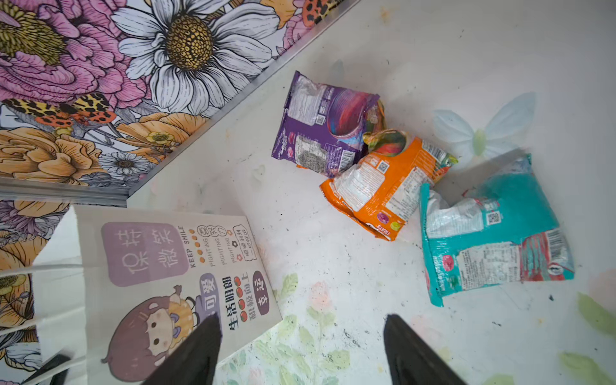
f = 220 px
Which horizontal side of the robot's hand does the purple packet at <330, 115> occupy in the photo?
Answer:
right
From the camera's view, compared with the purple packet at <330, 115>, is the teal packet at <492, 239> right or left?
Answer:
right
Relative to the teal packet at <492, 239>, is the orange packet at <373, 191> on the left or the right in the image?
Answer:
left
